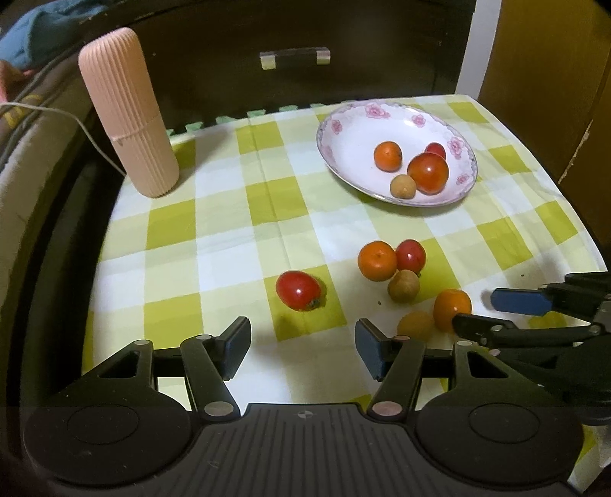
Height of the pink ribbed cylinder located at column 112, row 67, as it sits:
7 in
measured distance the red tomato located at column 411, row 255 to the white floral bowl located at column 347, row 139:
7 in
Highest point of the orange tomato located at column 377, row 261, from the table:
1 in
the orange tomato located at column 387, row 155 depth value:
11 in
